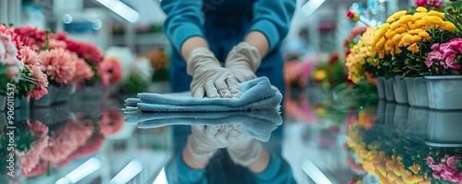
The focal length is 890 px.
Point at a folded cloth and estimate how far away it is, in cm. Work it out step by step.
Pixel: (188, 103)
Opposite edges: (123, 109), (282, 95)
Size in the image = sqrt((282 - 123)^2 + (109 - 95)^2) = 160 px
Actual size ≈ 32.0 cm
Distance from the camera = focal length * actual size / size in the image = 890 * 32.0 / 160 = 178.0 cm
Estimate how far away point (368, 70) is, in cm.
224.2
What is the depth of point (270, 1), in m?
2.19
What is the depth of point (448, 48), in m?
1.73
